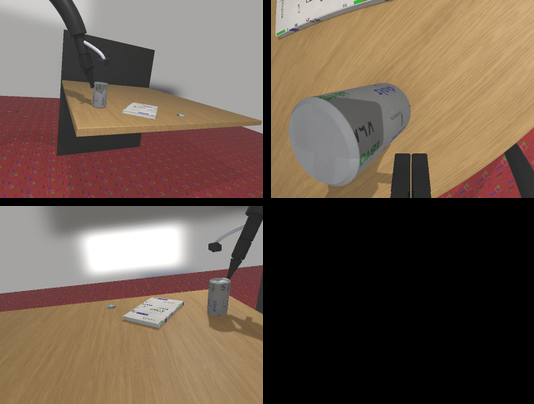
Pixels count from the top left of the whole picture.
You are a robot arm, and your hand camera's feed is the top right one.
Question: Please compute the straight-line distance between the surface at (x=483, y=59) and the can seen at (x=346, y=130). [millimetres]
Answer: Looks like 154 millimetres.

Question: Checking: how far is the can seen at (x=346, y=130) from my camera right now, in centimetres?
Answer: 10.5 centimetres or so.

